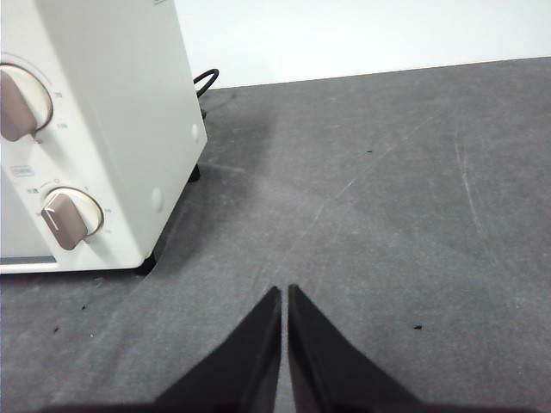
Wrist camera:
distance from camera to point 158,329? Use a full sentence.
In this image, the depth of point 158,329 is roughly 26.5 centimeters.
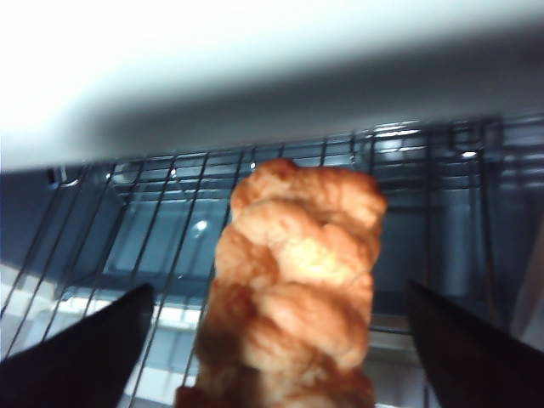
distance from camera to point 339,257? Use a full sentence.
In this image, the depth of point 339,257 is roughly 10.4 centimeters.
